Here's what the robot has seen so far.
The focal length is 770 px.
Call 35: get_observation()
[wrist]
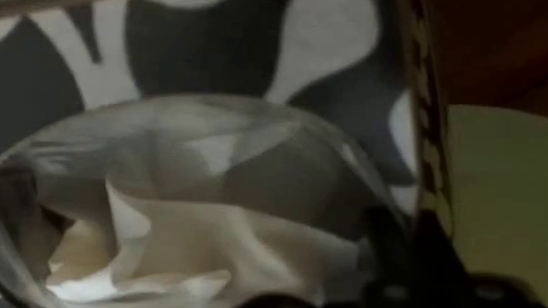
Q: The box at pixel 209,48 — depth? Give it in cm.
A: 14.4
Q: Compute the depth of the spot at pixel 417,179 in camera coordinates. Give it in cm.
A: 15.4
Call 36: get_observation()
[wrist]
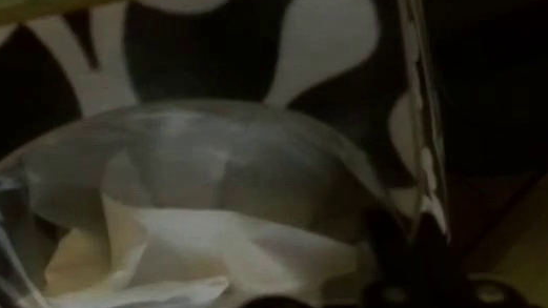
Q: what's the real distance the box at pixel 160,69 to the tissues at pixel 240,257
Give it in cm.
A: 4.2
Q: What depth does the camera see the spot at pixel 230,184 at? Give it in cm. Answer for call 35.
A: 15.7
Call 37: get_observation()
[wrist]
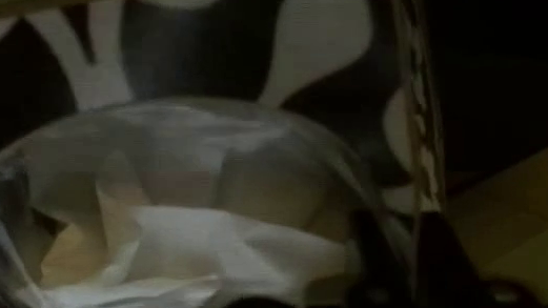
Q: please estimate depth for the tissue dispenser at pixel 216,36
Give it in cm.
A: 14.5
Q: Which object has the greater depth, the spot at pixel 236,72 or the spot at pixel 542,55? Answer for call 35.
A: spot at pixel 542,55
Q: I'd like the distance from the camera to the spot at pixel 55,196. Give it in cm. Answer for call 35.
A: 16.4
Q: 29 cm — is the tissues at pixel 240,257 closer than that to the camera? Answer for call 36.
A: Yes
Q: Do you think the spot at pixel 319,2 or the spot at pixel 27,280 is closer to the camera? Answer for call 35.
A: spot at pixel 319,2
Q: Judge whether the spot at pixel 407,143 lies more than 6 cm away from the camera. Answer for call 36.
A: Yes
